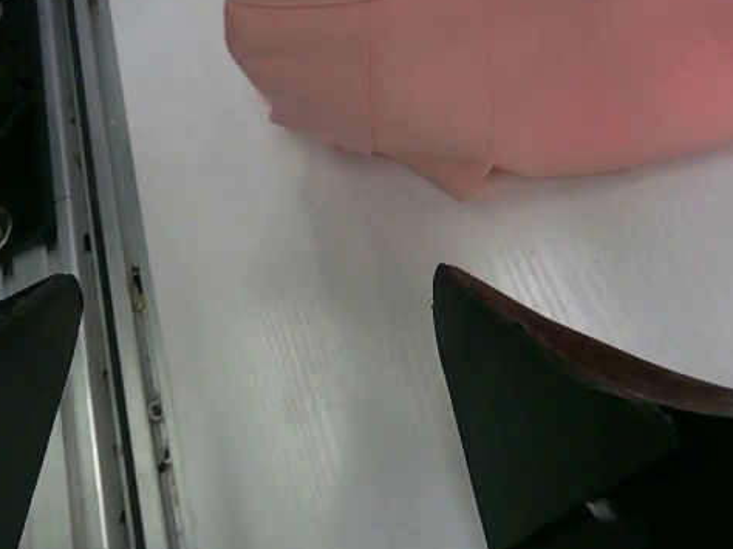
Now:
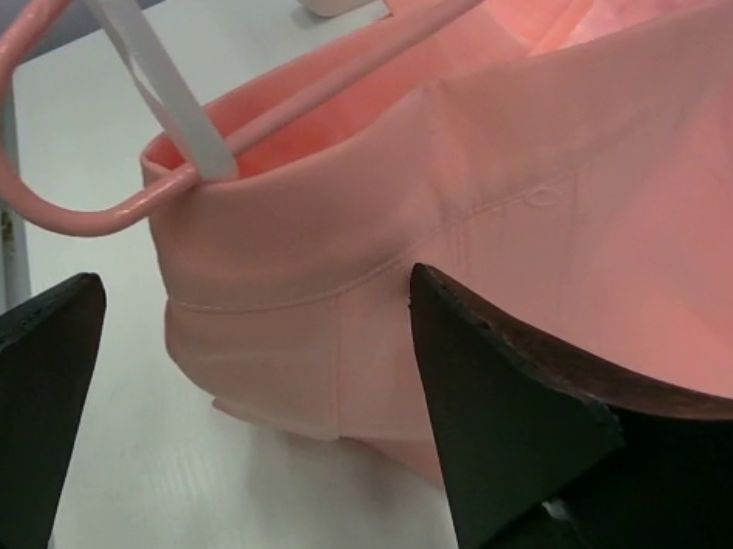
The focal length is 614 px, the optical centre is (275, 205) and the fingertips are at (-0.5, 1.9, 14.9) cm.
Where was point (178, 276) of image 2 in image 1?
out of view
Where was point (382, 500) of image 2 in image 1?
[410, 208]
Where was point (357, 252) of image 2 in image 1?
out of view
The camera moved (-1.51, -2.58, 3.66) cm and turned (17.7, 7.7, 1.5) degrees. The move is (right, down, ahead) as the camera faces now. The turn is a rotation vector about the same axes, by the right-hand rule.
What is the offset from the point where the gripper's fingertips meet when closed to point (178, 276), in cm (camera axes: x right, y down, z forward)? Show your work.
Match in image 1: out of view, so can't triangulate
Depth ≈ 13.2 cm
Right of the camera = (x - centre x) * depth / focal length = (178 - 275) * 13.2 / 614 = -2.1 cm
Down from the camera = (y - centre y) * depth / focal length = (276 - 205) * 13.2 / 614 = 1.5 cm
Offset = (right, down, depth) - fingertips = (-2.1, 1.5, 13.2) - (-0.5, 1.9, 14.9) = (-1.6, -0.4, -1.7) cm
Between the fingers? maybe
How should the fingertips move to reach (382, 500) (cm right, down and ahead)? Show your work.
Match in image 1: (410, 208)
Lens distortion: small
With the camera's turn undone = (410, 208) rotated by (-17.7, -7.7, -1.5) degrees = (332, 400)
Disparity in y = 400 - 500 = -100 px
Pixels from centre = 400 - 205 = 195 px
Depth = (focal length * move down - pixels from centre * move ahead) / disparity = (614 * (-2.58) - 195 * 3.66) / (-100) = (-1584.12 - 713.7) / (-100) = -2297.82 / (-100) = 23.0 cm
Right of the camera = (x - centre x) * depth / focal length = (382 - 275) * 23.0 / 614 = 4.0 cm
Down from the camera = (y - centre y) * depth / focal length = (500 - 205) * 23.0 / 614 = 11.1 cm
Offset = (right, down, depth) - fingertips = (4.0, 11.1, 23.0) - (-0.5, 1.9, 14.9) = (4.5, 9.2, 8.1) cm
Between the fingers? no
